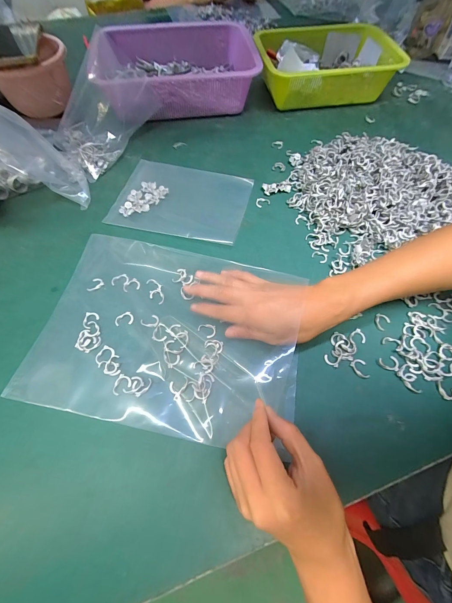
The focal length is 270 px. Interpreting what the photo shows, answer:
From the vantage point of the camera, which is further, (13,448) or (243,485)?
(13,448)

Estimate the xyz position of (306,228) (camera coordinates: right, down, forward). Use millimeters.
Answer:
(119, -107, 400)

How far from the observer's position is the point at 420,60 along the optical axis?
25.40 inches

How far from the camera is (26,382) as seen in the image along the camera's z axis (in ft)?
0.920

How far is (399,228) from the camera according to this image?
0.379 meters

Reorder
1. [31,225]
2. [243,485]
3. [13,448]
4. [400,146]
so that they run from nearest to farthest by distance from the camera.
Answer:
[243,485], [13,448], [31,225], [400,146]

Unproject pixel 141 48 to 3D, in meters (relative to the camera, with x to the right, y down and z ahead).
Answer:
(-0.173, -0.514, 0.551)

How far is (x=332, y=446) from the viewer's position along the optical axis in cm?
26.3

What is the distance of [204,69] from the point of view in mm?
592

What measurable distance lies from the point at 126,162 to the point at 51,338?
0.335 metres

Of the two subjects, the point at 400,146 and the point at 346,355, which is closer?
the point at 346,355

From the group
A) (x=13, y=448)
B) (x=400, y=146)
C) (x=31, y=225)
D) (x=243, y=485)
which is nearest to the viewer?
(x=243, y=485)

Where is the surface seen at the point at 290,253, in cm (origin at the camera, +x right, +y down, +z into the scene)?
(9.1, -6.8, 38.1)

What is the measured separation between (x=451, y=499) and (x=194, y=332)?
35.1 cm

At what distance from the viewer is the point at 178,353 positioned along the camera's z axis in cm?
30.0

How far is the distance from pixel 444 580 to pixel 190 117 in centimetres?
78.2

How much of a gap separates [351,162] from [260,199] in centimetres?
15.7

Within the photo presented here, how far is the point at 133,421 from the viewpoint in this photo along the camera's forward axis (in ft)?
0.864

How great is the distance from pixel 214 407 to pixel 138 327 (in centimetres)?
12.8

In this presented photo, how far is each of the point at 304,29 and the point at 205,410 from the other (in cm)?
77.0

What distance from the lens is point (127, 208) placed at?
407mm

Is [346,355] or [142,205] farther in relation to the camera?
[142,205]

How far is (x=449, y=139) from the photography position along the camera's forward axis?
51.3 cm
